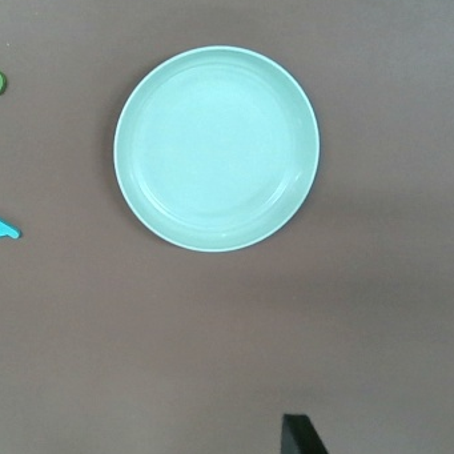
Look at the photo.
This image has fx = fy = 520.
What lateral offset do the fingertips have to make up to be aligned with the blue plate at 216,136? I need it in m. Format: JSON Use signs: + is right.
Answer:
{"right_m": 0.062}
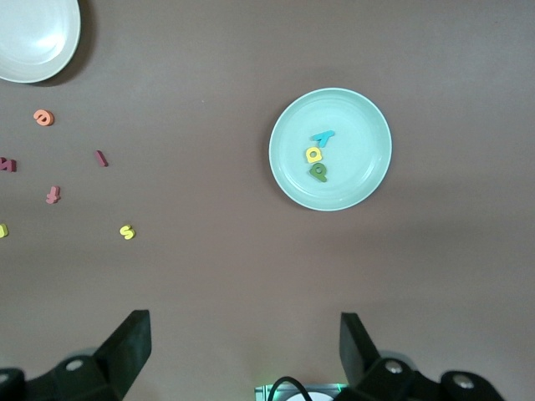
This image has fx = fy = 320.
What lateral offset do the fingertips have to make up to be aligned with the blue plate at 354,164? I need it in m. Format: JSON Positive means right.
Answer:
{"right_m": 0.158}
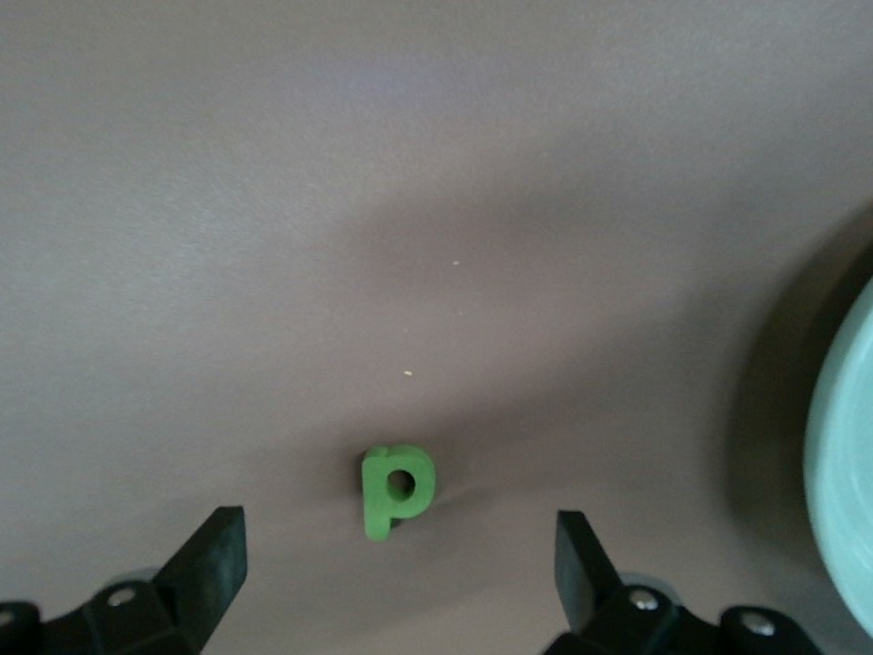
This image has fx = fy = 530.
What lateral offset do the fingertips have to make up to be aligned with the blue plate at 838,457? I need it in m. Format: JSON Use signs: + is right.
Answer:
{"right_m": 0.142}
